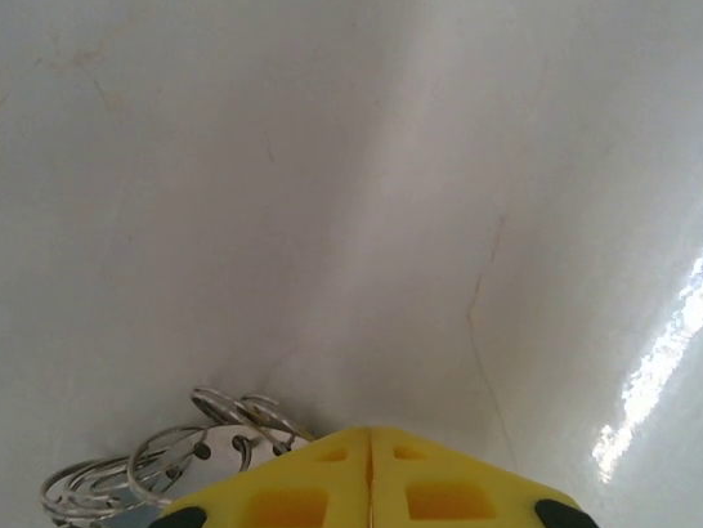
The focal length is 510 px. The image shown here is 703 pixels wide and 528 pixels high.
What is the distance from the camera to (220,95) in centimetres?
9.4

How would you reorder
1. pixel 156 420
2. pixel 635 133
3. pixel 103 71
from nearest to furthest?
pixel 635 133 → pixel 103 71 → pixel 156 420

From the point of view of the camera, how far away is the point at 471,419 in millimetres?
99

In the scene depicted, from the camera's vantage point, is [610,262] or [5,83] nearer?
[610,262]

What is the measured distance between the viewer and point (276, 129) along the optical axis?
9.3 centimetres

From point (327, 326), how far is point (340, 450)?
0.088 feet

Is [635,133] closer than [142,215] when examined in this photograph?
Yes

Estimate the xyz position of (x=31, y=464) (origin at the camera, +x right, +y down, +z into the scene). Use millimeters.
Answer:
(-85, 53, 135)

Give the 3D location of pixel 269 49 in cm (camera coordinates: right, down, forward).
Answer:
(-1.4, -3.8, 9.0)

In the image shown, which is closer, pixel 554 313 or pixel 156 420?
pixel 554 313

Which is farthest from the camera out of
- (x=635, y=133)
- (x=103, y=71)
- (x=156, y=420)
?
(x=156, y=420)

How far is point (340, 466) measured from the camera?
0.244ft

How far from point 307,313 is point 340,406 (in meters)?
0.021

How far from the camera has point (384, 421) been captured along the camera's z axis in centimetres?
10.4

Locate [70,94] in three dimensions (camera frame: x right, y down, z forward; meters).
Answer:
(-0.057, -0.034, 0.102)

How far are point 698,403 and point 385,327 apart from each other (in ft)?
0.186

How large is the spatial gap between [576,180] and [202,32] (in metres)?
0.071

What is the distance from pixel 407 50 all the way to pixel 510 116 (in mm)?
20

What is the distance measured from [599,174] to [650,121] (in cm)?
1.1

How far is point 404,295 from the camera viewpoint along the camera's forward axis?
0.095 metres

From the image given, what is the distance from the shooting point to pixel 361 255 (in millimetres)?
95

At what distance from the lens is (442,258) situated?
9.2cm

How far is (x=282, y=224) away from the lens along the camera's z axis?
9.8 cm
